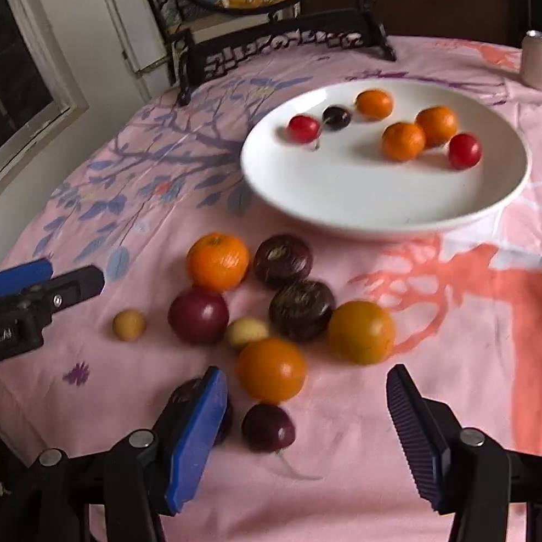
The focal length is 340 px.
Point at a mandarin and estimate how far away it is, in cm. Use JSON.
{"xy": [218, 260], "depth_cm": 21.5}
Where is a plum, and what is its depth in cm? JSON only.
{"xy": [198, 315], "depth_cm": 19.2}
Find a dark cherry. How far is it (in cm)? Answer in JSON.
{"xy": [268, 427], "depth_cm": 15.2}
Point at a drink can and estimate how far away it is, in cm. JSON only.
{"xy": [540, 60], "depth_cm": 31.9}
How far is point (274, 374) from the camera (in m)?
0.17
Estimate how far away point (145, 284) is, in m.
0.26
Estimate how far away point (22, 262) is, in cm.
33.1
